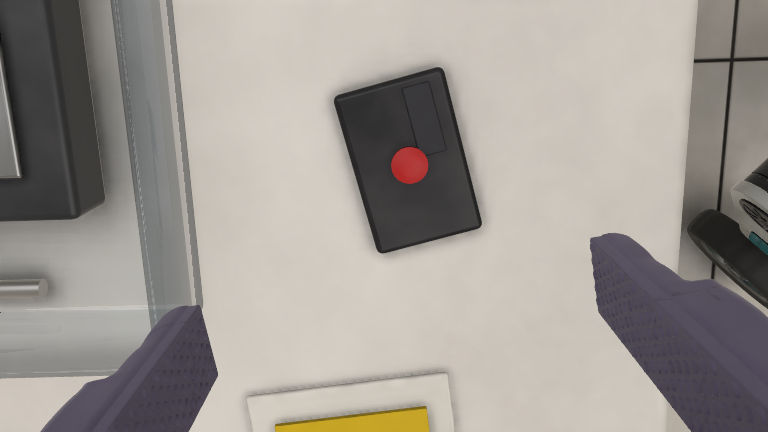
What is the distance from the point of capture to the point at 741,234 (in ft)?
3.516

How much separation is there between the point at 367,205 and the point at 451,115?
0.087 meters

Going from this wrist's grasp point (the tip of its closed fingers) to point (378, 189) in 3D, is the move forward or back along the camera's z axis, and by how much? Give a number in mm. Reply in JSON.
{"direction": "forward", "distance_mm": 283}

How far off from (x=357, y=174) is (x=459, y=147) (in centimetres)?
7.4

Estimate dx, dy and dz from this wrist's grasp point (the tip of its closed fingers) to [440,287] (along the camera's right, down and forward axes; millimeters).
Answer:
(38, 26, 311)

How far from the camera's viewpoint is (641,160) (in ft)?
1.617

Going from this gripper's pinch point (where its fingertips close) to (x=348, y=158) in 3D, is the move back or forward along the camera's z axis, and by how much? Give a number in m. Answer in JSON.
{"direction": "forward", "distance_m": 0.288}

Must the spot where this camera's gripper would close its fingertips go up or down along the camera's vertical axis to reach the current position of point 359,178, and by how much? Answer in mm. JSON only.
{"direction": "up", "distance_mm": 54}

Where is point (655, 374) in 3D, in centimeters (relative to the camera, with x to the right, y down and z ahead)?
(6.3, 3.7, 16.0)

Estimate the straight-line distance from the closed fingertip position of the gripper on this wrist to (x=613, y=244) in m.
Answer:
0.064

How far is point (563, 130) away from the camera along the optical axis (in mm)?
488

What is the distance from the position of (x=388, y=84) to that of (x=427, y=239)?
114mm

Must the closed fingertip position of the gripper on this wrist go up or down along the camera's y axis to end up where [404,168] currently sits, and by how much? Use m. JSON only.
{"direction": "up", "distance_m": 0.061}

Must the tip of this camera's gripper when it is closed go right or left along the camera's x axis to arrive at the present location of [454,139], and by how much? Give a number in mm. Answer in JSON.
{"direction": "right", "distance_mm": 45}

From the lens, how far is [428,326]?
0.526 meters

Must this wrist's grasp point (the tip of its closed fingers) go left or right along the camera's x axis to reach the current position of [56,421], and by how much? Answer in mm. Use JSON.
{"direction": "left", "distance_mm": 74}

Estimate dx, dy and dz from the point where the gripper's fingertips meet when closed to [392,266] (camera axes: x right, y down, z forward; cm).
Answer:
(0.2, 1.0, 30.8)

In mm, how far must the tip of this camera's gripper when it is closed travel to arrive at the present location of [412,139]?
286

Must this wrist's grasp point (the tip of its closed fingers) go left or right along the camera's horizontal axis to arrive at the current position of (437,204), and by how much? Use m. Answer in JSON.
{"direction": "right", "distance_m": 0.034}

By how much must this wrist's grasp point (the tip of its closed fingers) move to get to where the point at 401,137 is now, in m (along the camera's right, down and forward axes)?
(0.008, -0.083, 0.274)
